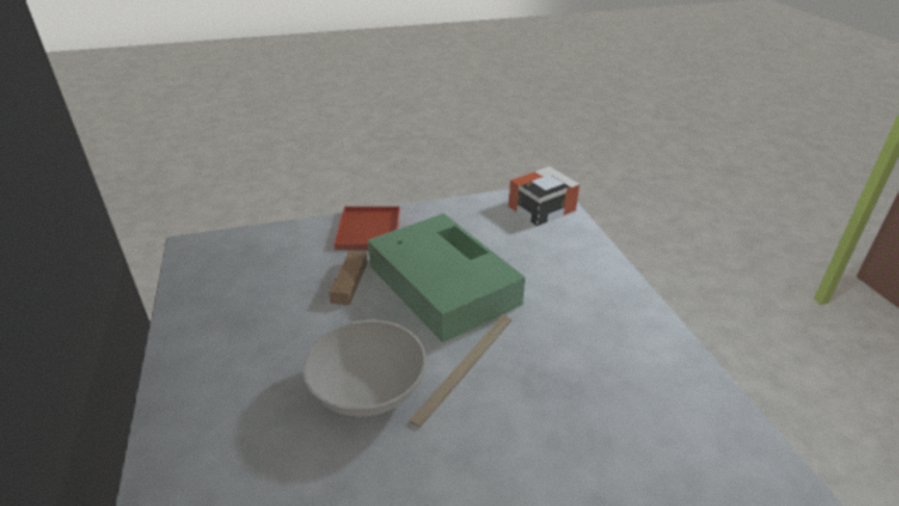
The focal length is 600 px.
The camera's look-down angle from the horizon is 36 deg.
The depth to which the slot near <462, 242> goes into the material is 44 mm.
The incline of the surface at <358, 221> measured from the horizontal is 0 deg.
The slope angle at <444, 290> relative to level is 0 deg.
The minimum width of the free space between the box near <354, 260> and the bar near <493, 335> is 203 mm.
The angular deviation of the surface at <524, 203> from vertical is 0 deg.
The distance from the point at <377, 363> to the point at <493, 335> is 167 mm.
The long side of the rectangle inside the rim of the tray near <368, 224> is 119 mm.
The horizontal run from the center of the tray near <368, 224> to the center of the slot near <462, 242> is 199 mm.
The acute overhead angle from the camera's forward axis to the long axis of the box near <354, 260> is 8 deg.
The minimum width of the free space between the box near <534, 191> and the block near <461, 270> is 158 mm.
